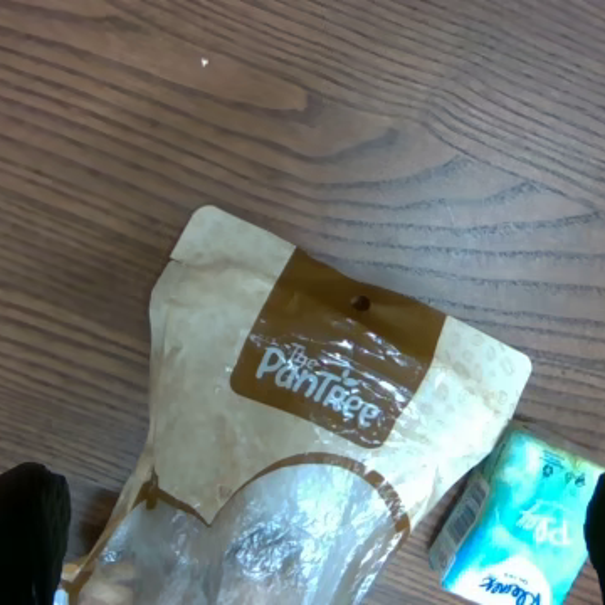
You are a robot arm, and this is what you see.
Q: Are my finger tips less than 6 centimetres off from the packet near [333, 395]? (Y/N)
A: N
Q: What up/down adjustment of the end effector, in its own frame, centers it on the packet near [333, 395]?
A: down: 5.6 centimetres
